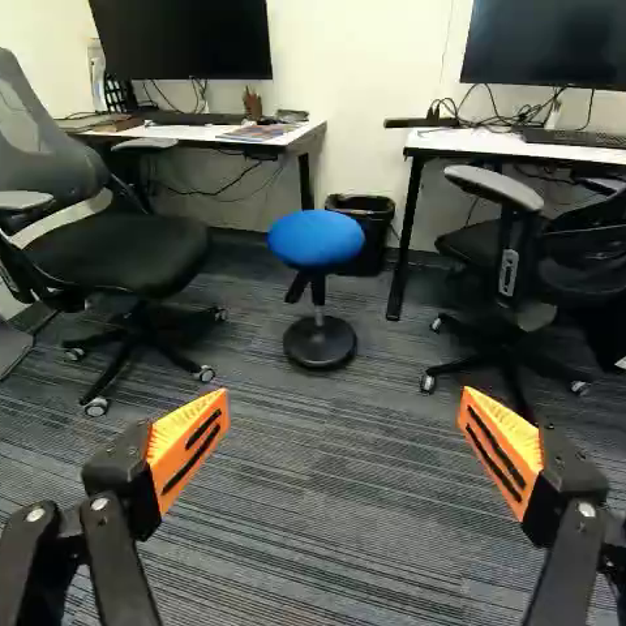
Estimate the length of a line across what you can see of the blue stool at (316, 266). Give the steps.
Physical span ≈ 60.0 cm
Opposite edges: (316, 210), (316, 368)
Apparent span = 368 − 210 = 158 px
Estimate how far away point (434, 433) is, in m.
1.104
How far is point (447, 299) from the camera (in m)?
1.722
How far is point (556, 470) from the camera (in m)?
0.115
